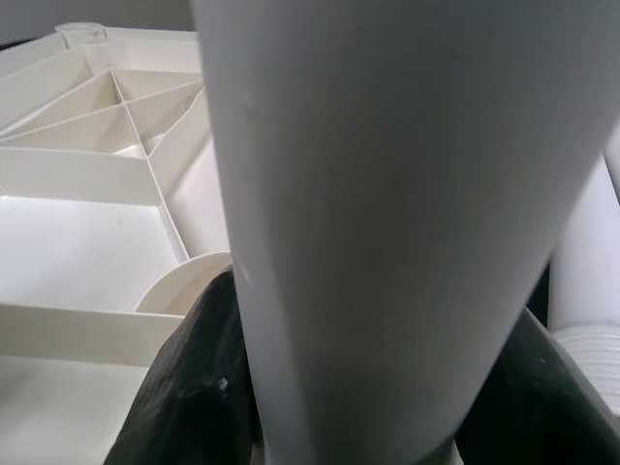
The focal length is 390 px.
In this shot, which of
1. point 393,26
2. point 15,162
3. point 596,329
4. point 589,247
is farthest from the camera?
point 15,162

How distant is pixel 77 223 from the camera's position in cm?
20.7

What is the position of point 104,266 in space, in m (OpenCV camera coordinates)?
(-0.093, 0.019, 0.177)

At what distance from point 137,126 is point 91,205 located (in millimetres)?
113

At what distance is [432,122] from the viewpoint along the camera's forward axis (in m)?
0.044

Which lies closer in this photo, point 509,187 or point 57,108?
point 509,187

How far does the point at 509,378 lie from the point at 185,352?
4.8cm

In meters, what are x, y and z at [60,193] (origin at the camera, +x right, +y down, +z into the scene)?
(-0.146, -0.019, 0.229)

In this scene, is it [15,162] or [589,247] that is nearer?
[589,247]

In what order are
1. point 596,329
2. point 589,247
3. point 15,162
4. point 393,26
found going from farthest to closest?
point 15,162, point 589,247, point 596,329, point 393,26

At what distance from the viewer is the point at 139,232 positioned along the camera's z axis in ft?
0.668

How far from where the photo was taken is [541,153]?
4.7cm

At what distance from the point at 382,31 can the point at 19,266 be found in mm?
191

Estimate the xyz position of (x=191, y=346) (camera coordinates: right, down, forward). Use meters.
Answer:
(-0.017, 0.018, 0.058)

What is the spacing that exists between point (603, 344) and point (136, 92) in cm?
37.3

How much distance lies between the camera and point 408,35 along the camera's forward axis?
4.0 cm

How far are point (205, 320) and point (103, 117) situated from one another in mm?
300

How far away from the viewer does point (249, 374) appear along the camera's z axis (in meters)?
0.060

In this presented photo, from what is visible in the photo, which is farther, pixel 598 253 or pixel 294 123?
pixel 598 253

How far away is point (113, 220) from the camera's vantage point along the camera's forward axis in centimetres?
21.2

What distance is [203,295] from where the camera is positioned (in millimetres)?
67

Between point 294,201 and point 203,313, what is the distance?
0.086 feet

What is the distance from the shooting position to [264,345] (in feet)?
0.184
